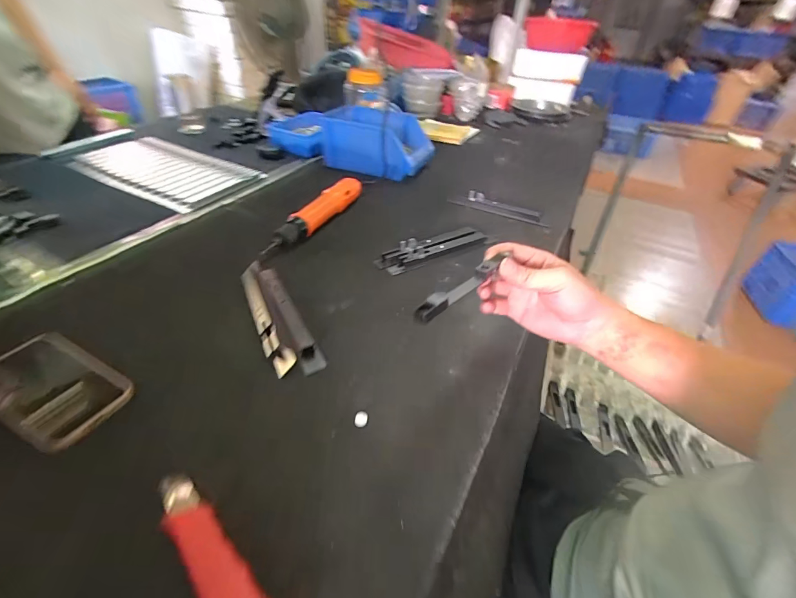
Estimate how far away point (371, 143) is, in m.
0.829
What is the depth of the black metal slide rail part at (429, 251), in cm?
61.3
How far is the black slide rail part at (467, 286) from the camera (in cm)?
34.7
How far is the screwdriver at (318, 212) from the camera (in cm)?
65.5
